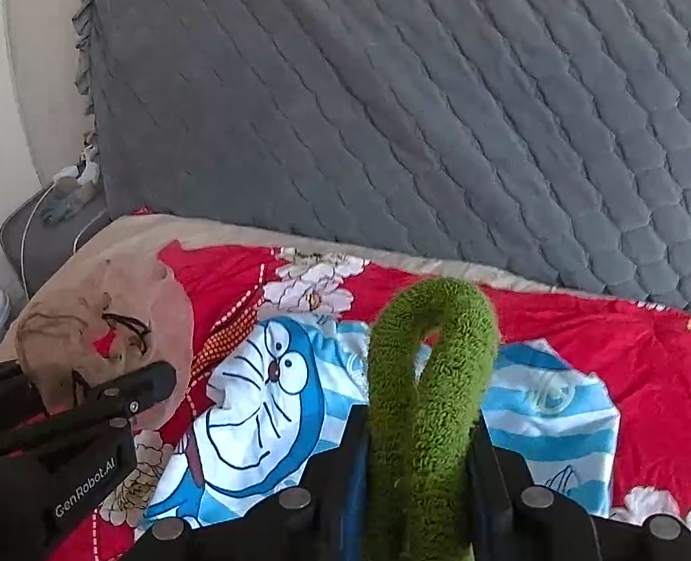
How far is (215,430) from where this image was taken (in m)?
0.29

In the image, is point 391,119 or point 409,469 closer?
point 409,469

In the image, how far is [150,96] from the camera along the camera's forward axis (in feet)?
1.88

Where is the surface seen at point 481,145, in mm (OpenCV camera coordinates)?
(150, -157, 447)

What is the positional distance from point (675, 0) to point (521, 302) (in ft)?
1.30

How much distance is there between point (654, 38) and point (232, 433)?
0.56 metres

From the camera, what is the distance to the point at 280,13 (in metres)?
0.44

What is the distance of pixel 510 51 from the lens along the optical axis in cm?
38.5

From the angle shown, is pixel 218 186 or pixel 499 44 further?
pixel 218 186

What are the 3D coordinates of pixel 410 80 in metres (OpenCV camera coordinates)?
(0.066, -0.230, 0.441)

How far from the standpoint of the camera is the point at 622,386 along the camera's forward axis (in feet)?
1.02

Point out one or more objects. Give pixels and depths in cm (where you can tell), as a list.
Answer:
- grey quilted cover (491,69): 40.2 cm
- cream scrunchie (93,337)
- cartoon cloth (257,413): 33.4 cm

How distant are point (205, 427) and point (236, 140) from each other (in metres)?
0.41

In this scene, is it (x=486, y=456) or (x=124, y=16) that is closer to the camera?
(x=486, y=456)

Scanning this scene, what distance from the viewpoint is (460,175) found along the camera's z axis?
47.3cm

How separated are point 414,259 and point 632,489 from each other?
14.62 inches

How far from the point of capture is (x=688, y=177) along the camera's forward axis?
1.176ft

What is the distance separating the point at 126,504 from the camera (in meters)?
0.28
